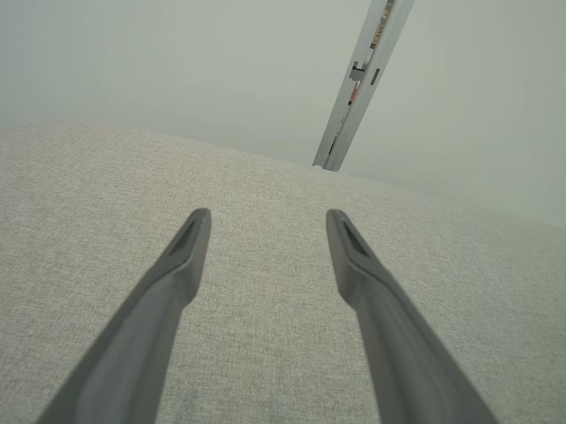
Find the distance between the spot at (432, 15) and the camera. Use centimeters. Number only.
58
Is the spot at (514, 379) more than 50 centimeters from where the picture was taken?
No.
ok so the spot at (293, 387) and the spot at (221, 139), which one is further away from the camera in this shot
spot at (221, 139)
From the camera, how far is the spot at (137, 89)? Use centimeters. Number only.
62
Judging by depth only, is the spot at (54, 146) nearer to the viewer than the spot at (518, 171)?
Yes.
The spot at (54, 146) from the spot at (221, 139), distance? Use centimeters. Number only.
42
